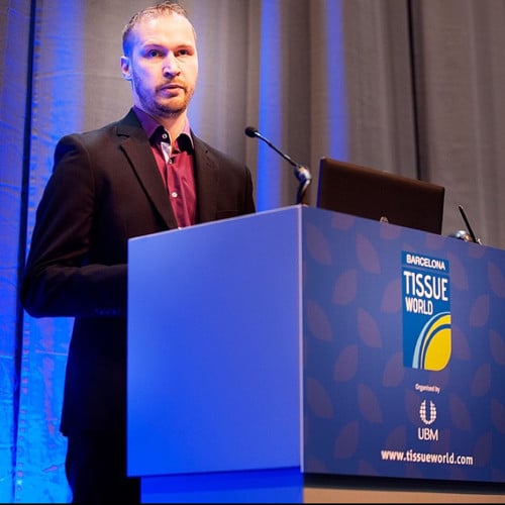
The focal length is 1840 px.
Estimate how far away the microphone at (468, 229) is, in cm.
391.6
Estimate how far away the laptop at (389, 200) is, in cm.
372.9
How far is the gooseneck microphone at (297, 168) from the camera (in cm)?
340.4
